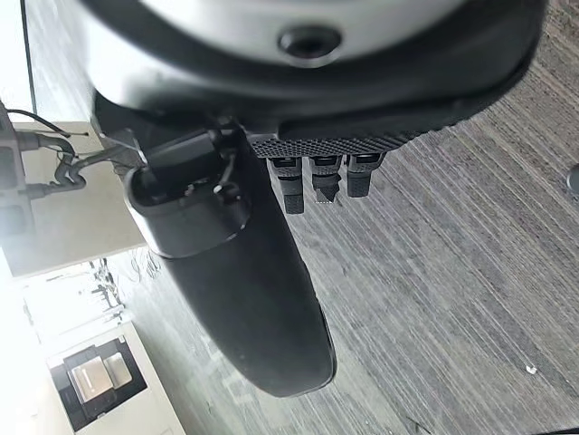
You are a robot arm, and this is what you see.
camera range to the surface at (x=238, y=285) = 6.9 cm
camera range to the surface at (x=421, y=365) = 69.8 cm
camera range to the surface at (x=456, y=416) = 66.1 cm
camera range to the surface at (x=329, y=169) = 16.8 cm
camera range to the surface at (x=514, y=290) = 52.9 cm
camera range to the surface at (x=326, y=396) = 99.6 cm
